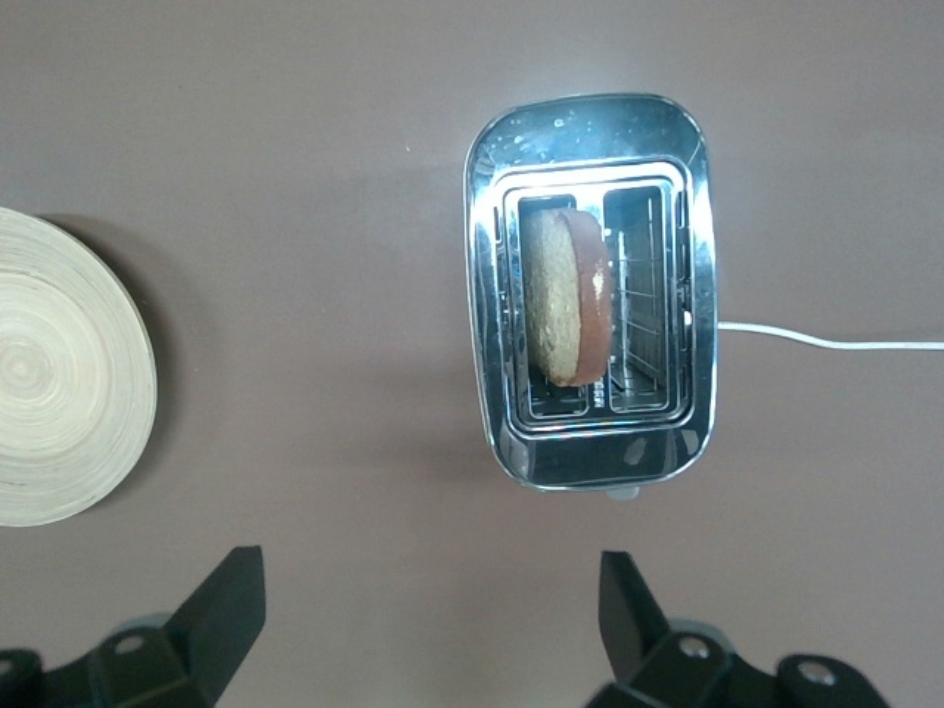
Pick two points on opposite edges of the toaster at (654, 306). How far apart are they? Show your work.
Real size: about 22.6 cm
Opposite edges: (545, 102), (714, 418)
Apparent size = sqrt((714 - 545)^2 + (418 - 102)^2) = 358 px
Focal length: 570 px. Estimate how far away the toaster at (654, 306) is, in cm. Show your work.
Depth = focal length * real size / apparent size = 570 * 22.6 / 358 = 36.0 cm
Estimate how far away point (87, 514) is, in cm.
59.1
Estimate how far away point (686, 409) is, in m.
0.369
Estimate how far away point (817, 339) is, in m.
0.538
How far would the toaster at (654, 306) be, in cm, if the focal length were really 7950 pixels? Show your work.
Depth = focal length * real size / apparent size = 7950 * 22.6 / 358 = 501.9 cm
